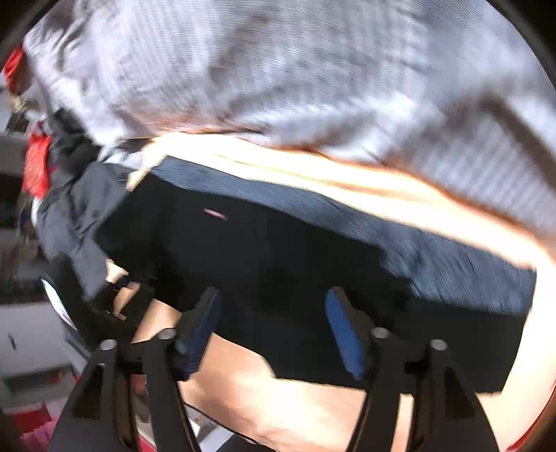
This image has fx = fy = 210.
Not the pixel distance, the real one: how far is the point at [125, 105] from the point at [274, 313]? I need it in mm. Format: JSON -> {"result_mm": 323}
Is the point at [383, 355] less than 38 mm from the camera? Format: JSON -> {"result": false}
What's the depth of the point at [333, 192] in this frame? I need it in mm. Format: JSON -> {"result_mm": 221}
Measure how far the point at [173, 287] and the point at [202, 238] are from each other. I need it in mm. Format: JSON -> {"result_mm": 74}
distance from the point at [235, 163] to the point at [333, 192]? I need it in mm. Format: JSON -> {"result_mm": 128}
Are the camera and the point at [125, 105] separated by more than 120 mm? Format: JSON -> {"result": true}
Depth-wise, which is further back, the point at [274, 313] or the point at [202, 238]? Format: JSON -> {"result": "point at [202, 238]"}
